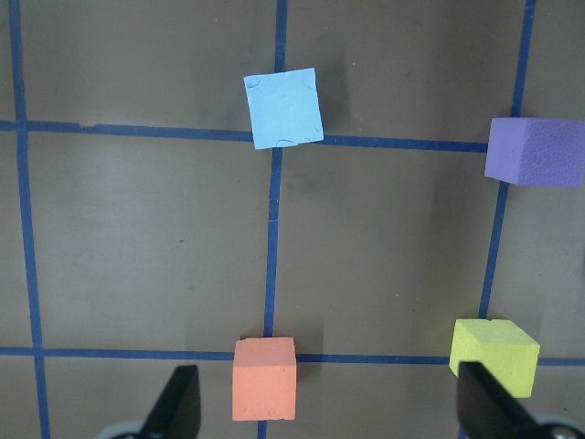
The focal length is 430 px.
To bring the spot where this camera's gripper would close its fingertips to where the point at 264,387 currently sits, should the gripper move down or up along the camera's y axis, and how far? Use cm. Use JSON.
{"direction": "down", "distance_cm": 10.3}

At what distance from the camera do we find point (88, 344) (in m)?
0.453

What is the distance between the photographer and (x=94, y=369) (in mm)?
460

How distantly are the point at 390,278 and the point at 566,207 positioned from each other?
200mm

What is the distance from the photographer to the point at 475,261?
455 millimetres

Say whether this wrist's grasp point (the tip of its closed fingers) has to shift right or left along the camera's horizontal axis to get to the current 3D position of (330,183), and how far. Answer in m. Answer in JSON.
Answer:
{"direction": "right", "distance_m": 0.025}

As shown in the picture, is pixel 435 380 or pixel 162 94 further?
pixel 435 380

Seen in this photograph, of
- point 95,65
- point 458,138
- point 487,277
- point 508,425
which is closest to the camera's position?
point 508,425

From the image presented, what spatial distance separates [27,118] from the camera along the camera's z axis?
1.318 feet

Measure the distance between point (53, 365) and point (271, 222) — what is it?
0.929ft

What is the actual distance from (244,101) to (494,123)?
246 millimetres

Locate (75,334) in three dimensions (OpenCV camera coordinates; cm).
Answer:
(-23.2, 12.2, 45.0)

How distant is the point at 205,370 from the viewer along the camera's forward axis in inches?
18.36

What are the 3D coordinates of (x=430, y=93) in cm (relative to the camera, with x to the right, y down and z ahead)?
(13.3, -12.3, 41.5)

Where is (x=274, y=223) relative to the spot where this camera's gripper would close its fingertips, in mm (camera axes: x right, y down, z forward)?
(-32, -53, 275)

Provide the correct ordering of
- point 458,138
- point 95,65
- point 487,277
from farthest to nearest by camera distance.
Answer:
1. point 487,277
2. point 458,138
3. point 95,65

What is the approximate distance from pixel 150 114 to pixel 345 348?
317 millimetres

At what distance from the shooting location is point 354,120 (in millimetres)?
417

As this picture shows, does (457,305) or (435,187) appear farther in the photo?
(457,305)

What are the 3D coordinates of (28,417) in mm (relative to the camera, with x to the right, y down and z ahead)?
(-295, 220, 468)

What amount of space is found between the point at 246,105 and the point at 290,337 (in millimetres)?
247

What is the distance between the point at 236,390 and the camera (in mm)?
406

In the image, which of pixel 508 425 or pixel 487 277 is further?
pixel 487 277

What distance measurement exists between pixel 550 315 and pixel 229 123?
1.337ft

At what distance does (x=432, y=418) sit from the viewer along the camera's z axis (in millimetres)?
494

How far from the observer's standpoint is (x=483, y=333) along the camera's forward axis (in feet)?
1.434

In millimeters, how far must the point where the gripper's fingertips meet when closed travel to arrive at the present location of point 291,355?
276
